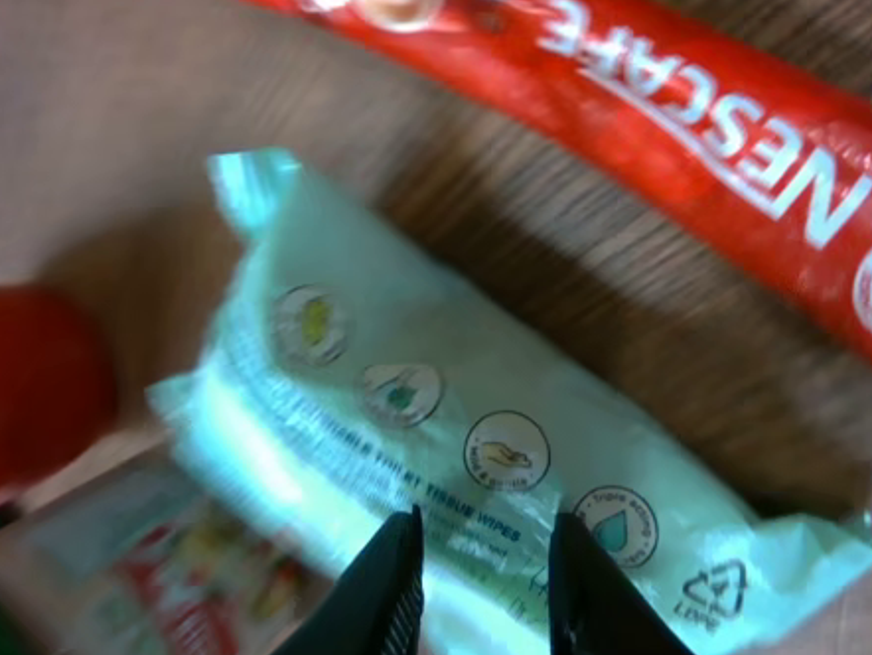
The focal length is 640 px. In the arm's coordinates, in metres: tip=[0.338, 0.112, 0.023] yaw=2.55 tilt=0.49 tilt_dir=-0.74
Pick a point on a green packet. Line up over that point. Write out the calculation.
Green packet: at (375, 399)
Going straight down, the gripper lands at: (488, 537)
Error right in the image ~ -0.021 m
Error up in the image ~ 0.016 m
Image right, in the arm's axes = (cos(yaw), sin(yaw)) = (cos(2.55), sin(2.55)) = (-0.830, 0.558)
Image up, in the arm's axes = (-sin(yaw), cos(yaw)) = (-0.558, -0.830)
Move = error right * image right + error up * image up = -0.021 * (-0.830, 0.558) + 0.016 * (-0.558, -0.830) = (0.009, -0.025) m
Target = tip + move = (0.338, 0.112) + (0.009, -0.025) = (0.347, 0.087) m
Distance to move = sqrt(0.009**2 + (-0.025)**2) = 0.027 m
Lined up already (within 0.02 m)? 0.027 >= 0.02, so no
